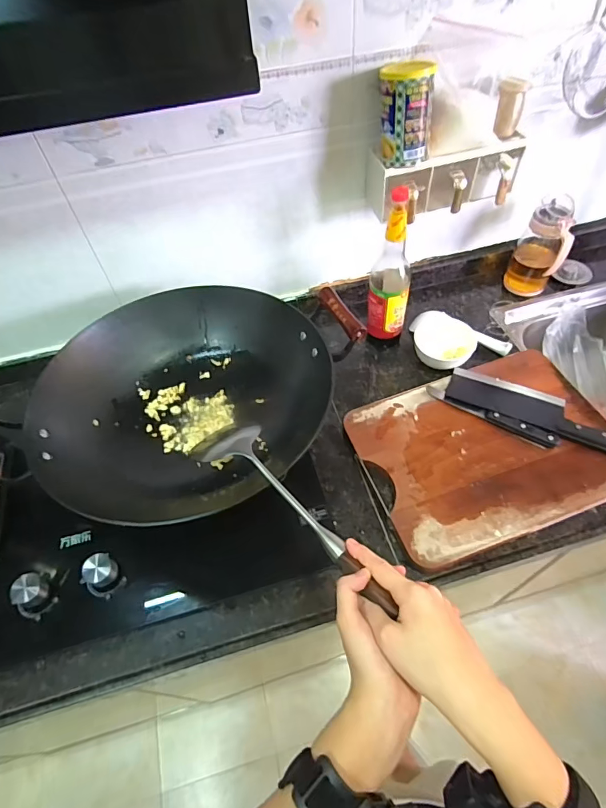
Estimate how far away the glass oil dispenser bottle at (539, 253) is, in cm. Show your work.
Edges: (570, 196), (516, 296)
True span ~ 22.6 cm
Span in the image = sqrt((570 - 516)**2 + (296 - 196)**2) = 114 px
Focal length ~ 430 px
Depth = focal length * true span / span in the image = 430 * 22.6 / 114 = 85.2 cm
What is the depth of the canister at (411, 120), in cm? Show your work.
Edges: (407, 61), (407, 166)
True span ~ 15.5 cm
Span in the image = 166 - 61 = 105 px
Depth = focal length * true span / span in the image = 430 * 15.5 / 105 = 63.5 cm
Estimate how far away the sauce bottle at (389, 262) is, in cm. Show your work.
Edges: (399, 185), (385, 341)
True span ~ 26.5 cm
Span in the image = sqrt((399 - 385)**2 + (341 - 185)**2) = 157 px
Depth = focal length * true span / span in the image = 430 * 26.5 / 157 = 72.6 cm
